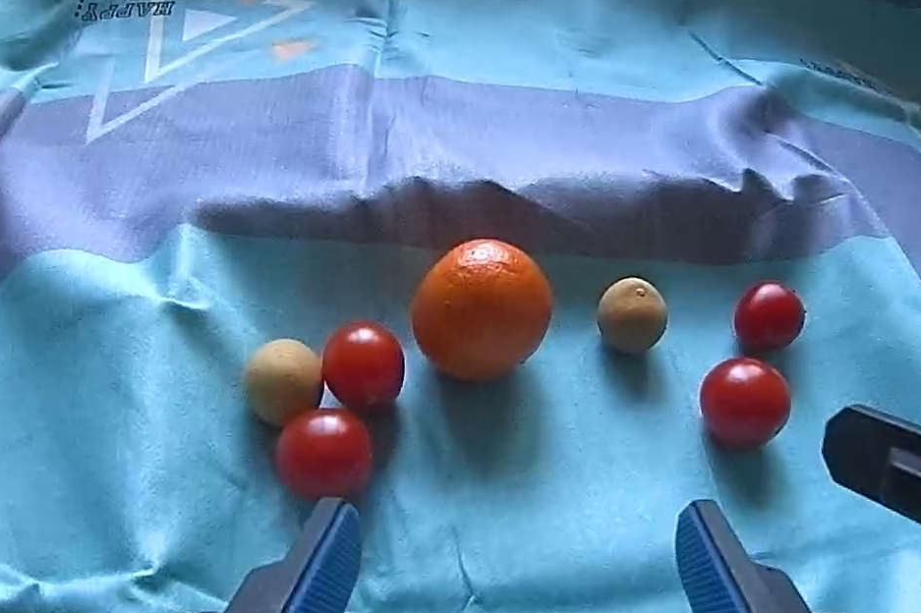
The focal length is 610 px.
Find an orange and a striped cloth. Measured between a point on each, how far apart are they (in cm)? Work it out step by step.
Orange: at (481, 309), depth ≈ 17.7 cm
Striped cloth: at (524, 205), depth ≈ 22.3 cm
Gap in the image plane ≈ 4.5 cm
Depth gap = 22.3 - 17.7 = 4.6 cm
Distance = √(gap in the image plane² + depth gap²) = √(4.5² + 4.6²) = 6.4 cm
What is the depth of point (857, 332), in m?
0.230
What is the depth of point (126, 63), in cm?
29.3
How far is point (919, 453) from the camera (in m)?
0.102
